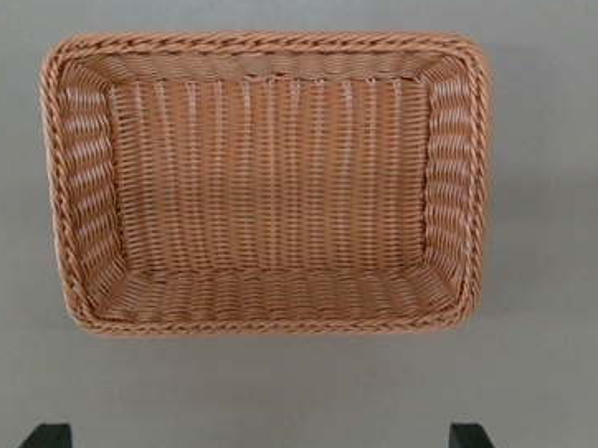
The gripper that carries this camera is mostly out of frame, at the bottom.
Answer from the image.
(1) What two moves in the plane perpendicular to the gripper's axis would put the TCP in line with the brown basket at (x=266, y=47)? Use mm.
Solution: To line the gripper up with the brown basket at (x=266, y=47) in its own frame, it should move 17 mm left and 146 mm up.
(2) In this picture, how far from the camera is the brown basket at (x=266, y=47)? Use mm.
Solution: The camera is 485 mm from the brown basket at (x=266, y=47).
